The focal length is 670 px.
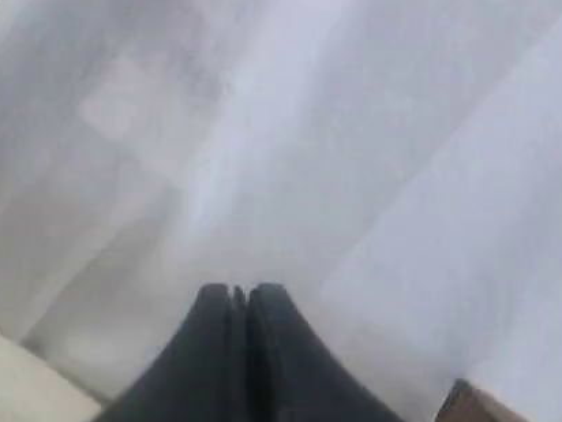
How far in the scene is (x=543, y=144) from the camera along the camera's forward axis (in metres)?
0.76

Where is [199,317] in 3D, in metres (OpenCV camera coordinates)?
(-0.012, 0.016, 0.101)

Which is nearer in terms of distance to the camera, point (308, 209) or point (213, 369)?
point (213, 369)

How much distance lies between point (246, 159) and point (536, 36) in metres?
0.34

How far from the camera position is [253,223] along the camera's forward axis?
28.15 inches

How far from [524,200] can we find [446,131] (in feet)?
0.40

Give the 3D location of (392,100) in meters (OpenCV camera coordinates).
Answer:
(0.118, -0.118, 0.716)

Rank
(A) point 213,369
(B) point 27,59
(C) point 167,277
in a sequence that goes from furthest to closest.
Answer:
(C) point 167,277 > (B) point 27,59 > (A) point 213,369

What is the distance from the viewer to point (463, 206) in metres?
0.75

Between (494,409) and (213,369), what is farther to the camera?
(494,409)

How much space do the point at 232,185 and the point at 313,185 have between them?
87 mm

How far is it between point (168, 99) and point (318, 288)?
261 mm

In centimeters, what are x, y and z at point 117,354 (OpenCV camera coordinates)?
(-17.4, 15.3, 71.9)

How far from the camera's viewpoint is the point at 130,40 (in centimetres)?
65.1

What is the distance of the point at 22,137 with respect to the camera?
65.1 cm

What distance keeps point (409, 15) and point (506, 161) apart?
7.63 inches

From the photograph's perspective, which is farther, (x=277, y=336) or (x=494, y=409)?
(x=494, y=409)

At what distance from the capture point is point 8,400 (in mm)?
597

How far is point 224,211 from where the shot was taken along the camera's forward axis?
0.71 m

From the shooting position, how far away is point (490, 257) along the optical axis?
76.9 centimetres

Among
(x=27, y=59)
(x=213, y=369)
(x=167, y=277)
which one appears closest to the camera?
(x=213, y=369)

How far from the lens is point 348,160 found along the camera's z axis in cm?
72.0

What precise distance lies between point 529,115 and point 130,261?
1.504ft
